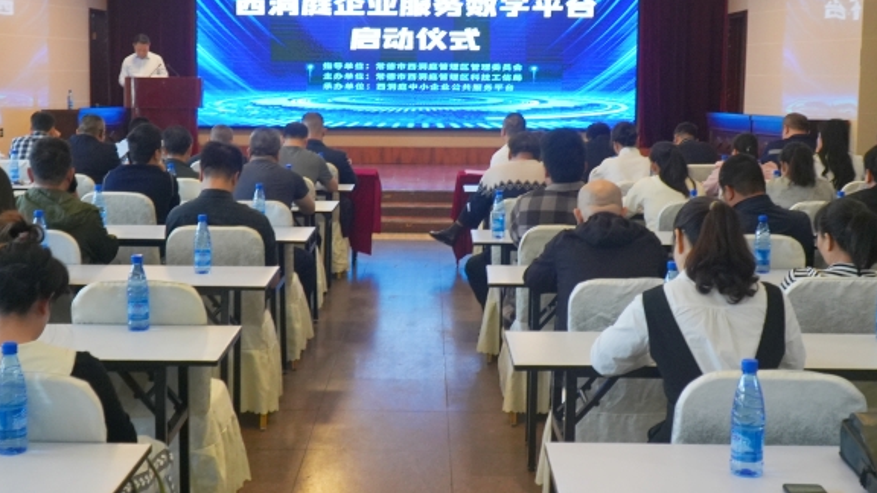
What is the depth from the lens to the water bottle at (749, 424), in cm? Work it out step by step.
Edges: (750, 358), (746, 477)
Real size across the view: about 24.2 cm
Apparent size = sqrt((750 - 746)^2 + (477 - 358)^2) = 119 px
Focal length: about 1140 px
Depth = focal length * real size / apparent size = 1140 * 24.2 / 119 = 231.8 cm
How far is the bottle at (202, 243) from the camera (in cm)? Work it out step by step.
Edges: (203, 214), (202, 274)
Real size across the view: about 24.1 cm
Apparent size = sqrt((203 - 202)^2 + (274 - 214)^2) = 60 px
Depth = focal length * real size / apparent size = 1140 * 24.1 / 60 = 457.9 cm
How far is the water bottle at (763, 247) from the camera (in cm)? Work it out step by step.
Edges: (762, 213), (762, 274)
Real size across the view: about 24.8 cm
Apparent size = 274 - 213 = 61 px
Depth = focal length * real size / apparent size = 1140 * 24.8 / 61 = 463.5 cm
